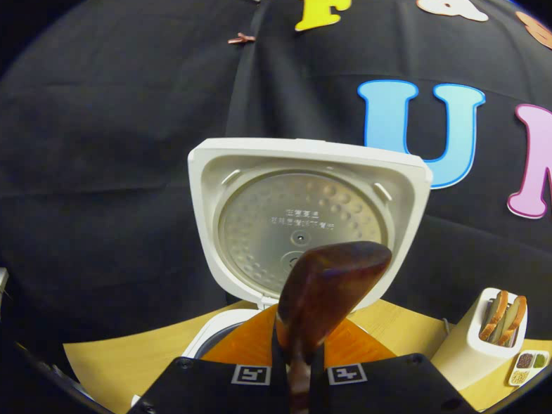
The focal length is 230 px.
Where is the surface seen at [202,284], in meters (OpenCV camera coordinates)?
(-0.400, 0.464, 1.090)

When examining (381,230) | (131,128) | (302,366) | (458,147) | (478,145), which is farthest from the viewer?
(131,128)

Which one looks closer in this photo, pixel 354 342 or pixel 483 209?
pixel 354 342

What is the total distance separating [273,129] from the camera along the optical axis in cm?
68.5

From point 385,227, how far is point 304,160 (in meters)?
0.109

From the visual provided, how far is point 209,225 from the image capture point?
9.29 inches

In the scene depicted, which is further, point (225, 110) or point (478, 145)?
point (225, 110)

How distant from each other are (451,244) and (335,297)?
1.711 ft

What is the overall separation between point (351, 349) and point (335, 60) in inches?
27.12

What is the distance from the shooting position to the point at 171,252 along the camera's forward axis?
0.932 m

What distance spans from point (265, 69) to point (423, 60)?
501 millimetres

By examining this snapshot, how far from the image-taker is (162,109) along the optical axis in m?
0.749

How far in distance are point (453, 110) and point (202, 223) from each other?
588 mm

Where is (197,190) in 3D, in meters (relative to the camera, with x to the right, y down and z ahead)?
(-0.076, -0.018, 0.209)

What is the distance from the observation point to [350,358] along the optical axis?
71 millimetres

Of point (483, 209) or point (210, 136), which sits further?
point (210, 136)

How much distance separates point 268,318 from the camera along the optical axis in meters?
0.116

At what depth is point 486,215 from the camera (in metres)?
0.344

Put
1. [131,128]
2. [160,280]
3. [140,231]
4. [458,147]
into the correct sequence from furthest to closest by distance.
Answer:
[160,280], [140,231], [131,128], [458,147]

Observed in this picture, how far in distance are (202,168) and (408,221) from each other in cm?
20.2

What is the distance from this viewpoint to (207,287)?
1.115 meters

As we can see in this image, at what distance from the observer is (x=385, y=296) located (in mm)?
543

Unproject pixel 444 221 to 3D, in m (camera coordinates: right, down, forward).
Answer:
(0.392, 0.040, 0.416)
